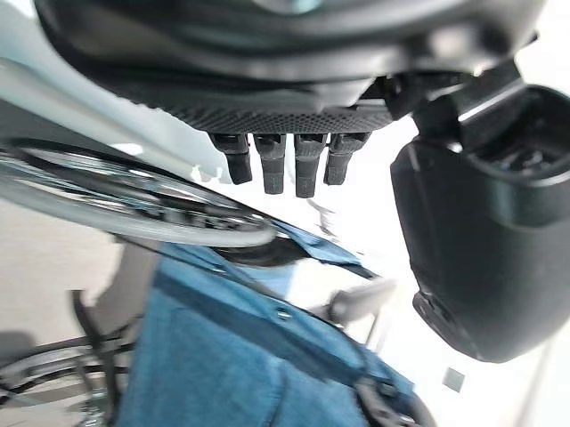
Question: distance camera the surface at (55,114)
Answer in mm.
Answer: About 165 mm.

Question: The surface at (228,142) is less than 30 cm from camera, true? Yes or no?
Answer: Yes.

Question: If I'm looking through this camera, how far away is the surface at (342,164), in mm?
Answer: About 151 mm.

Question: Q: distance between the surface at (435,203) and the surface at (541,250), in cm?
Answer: About 2.4 cm.

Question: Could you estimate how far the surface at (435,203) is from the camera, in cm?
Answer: About 7.2 cm.

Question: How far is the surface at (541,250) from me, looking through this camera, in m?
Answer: About 0.060 m.

